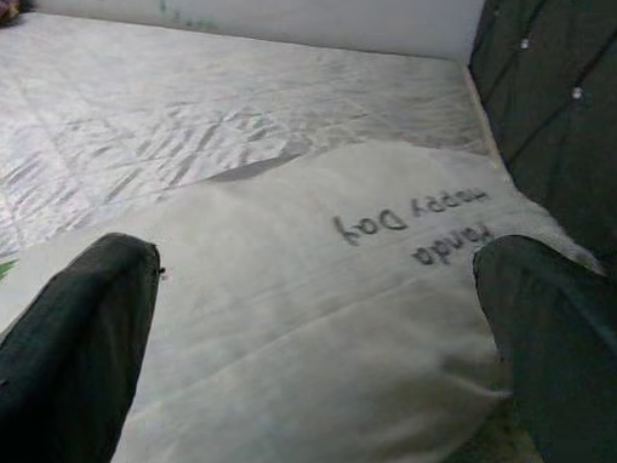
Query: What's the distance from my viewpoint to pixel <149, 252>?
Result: around 9.6 centimetres
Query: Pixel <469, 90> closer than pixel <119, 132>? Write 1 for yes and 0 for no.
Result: 0
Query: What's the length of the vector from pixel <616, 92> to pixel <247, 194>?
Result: around 37.7 centimetres
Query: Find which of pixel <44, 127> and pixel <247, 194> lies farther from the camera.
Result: pixel <44, 127>
